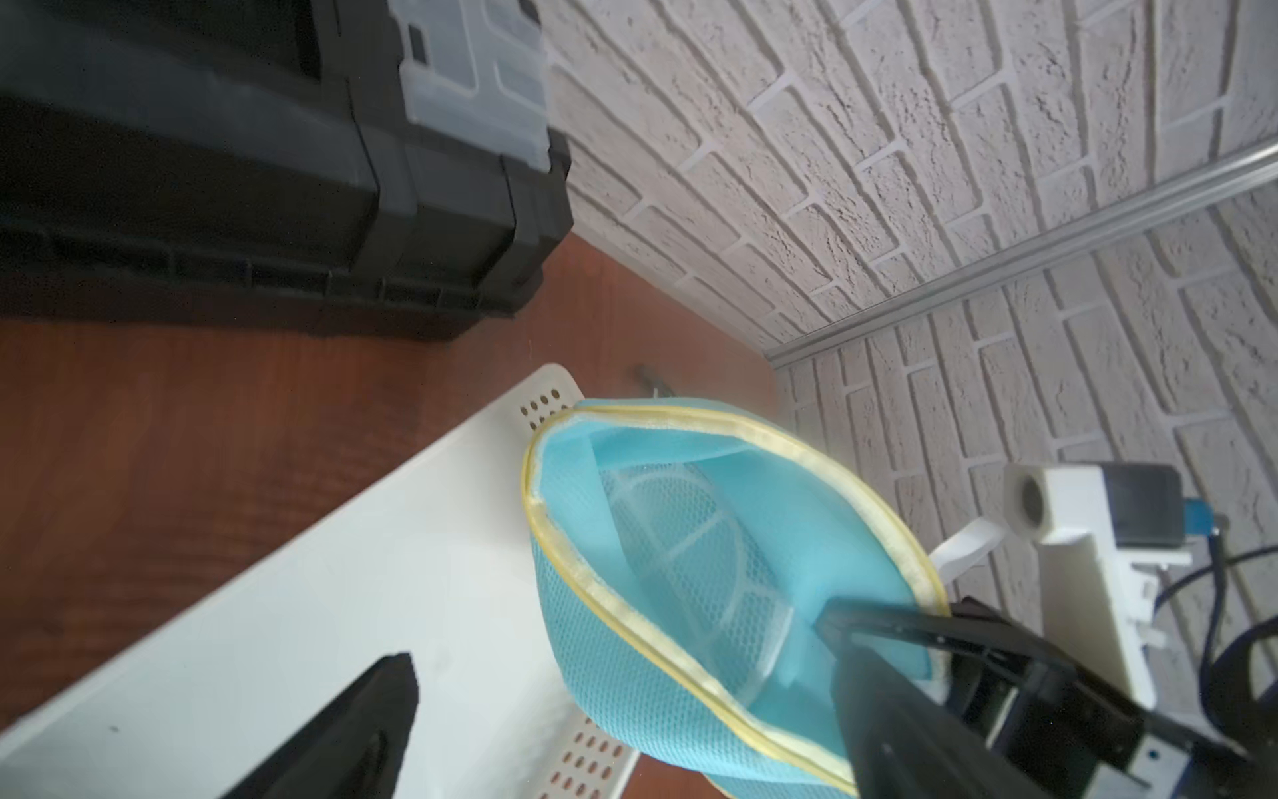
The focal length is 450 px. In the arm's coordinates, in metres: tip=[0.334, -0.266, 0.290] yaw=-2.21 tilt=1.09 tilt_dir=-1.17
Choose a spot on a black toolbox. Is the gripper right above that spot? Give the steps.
Black toolbox: at (223, 181)
Going straight down, the gripper lands at: (320, 632)
Error right in the image ≈ -0.099 m
Error up in the image ≈ 0.158 m
Image right, in the arm's axes = (cos(yaw), sin(yaw)) = (cos(-2.21), sin(-2.21)) = (-0.597, -0.803)
Image up, in the arm's axes = (-sin(yaw), cos(yaw)) = (0.803, -0.597)
Move = error right × image right + error up × image up = -0.099 × (-0.597, -0.803) + 0.158 × (0.803, -0.597) = (0.186, -0.015) m
Goal = tip + move = (0.334, -0.266) + (0.186, -0.015) = (0.520, -0.281) m
Distance to move = √(0.186² + (-0.015)²) = 0.187 m
Lined up (within 0.02 m)? 0.187 ≥ 0.02, so no
